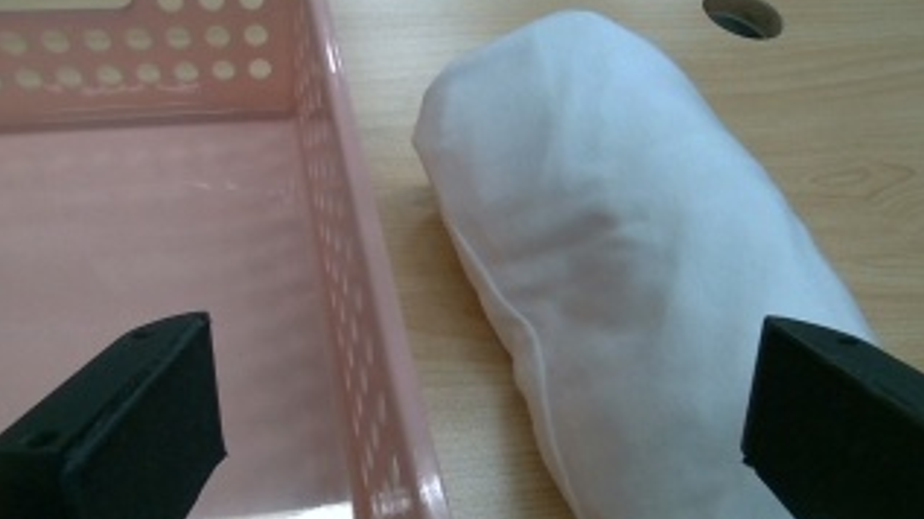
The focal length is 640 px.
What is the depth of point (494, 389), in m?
0.226
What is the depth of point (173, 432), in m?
0.081
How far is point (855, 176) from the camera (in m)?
0.310
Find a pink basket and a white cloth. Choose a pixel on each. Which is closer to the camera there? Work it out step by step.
Pink basket: at (85, 167), depth ~ 25.6 cm
White cloth: at (636, 246), depth ~ 16.9 cm
Depths: 16.9 < 25.6
Closer: white cloth
